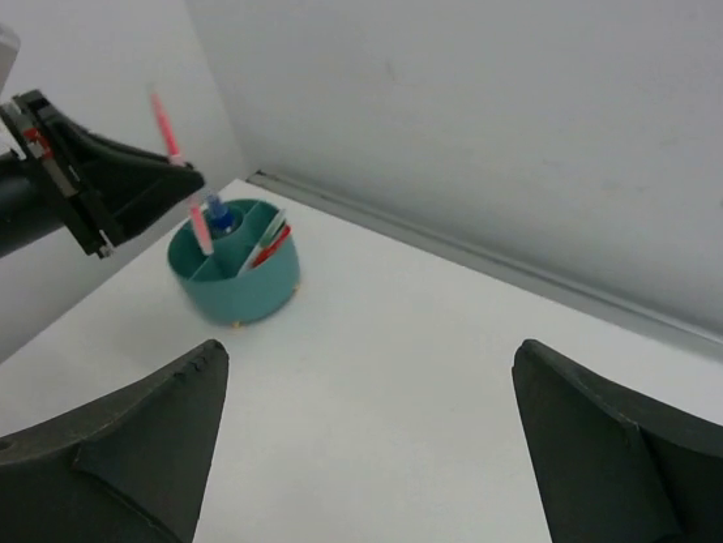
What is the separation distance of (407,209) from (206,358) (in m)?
0.662

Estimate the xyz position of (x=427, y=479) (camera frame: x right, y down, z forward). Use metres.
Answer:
(0.062, 0.196, 0.479)

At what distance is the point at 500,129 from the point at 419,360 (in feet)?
0.916

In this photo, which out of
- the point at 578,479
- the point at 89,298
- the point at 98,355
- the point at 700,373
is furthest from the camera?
the point at 89,298

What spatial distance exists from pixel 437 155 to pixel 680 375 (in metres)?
0.378

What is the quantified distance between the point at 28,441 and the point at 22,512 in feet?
0.061

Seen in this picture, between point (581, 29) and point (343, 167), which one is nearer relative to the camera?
point (581, 29)

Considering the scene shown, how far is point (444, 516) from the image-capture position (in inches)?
17.87

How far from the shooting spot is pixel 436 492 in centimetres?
47.0

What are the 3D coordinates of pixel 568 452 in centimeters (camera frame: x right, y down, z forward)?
(4.4, 3.8, 10.6)

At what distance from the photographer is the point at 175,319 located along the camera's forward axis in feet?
2.211

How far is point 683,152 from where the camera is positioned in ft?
1.547

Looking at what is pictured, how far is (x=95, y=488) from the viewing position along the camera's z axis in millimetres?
80

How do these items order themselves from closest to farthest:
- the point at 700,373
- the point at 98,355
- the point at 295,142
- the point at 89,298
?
the point at 700,373, the point at 98,355, the point at 89,298, the point at 295,142

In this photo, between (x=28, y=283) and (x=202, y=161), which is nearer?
(x=28, y=283)

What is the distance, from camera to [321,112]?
0.759m

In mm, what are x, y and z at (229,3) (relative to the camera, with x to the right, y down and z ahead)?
(-188, -382, 734)

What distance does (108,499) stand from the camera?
0.273 feet

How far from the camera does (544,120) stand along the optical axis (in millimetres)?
542

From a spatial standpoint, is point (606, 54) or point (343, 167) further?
point (343, 167)

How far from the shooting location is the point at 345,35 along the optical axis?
640mm

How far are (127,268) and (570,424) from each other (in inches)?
30.06

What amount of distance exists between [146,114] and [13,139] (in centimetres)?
53.3
